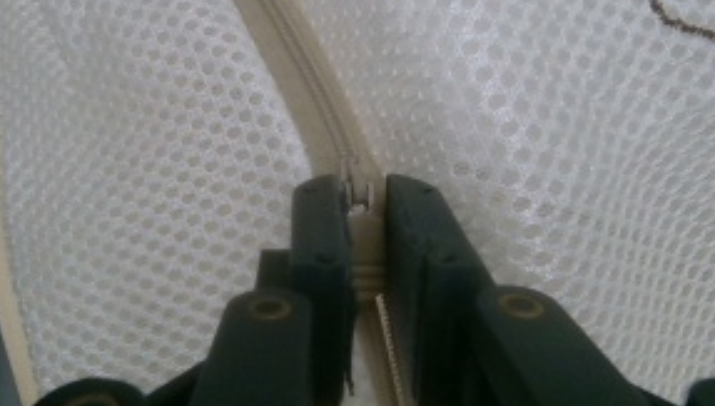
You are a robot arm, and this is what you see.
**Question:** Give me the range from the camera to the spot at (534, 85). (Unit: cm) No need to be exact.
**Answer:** 11 centimeters.

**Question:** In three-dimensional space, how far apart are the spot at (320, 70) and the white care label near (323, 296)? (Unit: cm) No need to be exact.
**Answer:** No white care label visible.

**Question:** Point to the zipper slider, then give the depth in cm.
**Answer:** (357, 190), 10 centimeters

